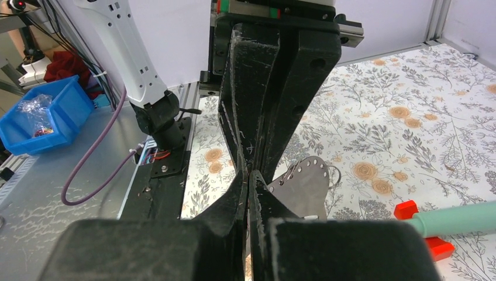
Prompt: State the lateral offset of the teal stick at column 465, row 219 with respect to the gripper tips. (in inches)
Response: Just about 10.7 in to the right.

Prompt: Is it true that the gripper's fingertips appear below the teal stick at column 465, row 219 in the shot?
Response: No.

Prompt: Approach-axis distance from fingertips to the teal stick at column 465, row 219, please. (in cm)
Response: 4.7 cm or so.

